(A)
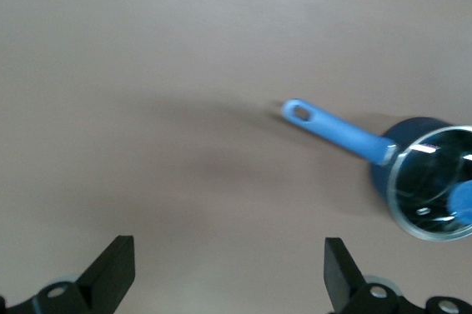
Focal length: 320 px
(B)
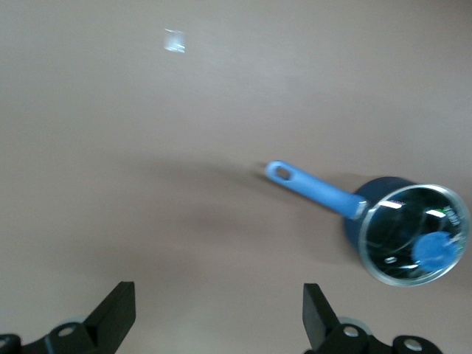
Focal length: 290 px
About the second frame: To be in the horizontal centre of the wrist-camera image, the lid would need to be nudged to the left.
